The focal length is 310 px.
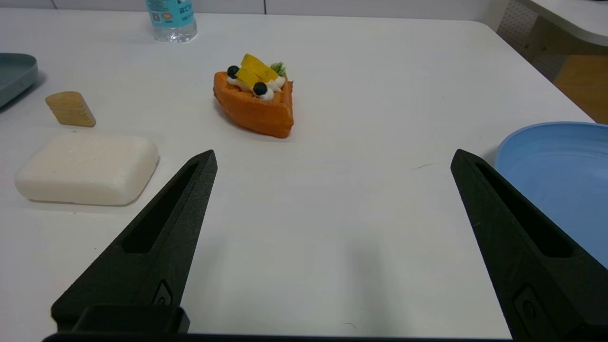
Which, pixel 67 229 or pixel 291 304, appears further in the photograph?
pixel 67 229

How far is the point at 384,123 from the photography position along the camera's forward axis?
32.6 cm

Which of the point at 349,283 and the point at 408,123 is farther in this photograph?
the point at 408,123

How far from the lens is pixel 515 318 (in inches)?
3.03

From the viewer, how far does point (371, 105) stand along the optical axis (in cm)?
35.1

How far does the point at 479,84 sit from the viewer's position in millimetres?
392

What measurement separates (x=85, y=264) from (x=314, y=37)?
43.7 cm

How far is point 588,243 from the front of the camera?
0.22 meters

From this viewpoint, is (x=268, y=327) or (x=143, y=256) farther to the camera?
(x=268, y=327)

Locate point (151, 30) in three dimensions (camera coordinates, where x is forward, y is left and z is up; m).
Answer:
(0.512, 0.260, 0.238)

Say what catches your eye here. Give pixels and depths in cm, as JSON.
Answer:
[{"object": "tan wedge", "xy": [70, 109], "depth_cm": 29.8}, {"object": "orange boat-shaped toy", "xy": [254, 101], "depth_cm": 28.3}, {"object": "pale soap-like block", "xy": [88, 168], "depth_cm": 22.9}, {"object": "blue plate", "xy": [555, 166], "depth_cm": 27.4}]

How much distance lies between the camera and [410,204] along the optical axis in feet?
0.80

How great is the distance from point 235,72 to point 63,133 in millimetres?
184

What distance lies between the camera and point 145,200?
0.795 feet

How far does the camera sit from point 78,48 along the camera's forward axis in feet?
1.50

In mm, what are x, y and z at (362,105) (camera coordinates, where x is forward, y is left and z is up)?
(350, -63, 76)

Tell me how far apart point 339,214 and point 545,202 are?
0.546 feet

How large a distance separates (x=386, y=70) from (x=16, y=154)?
16.40 inches
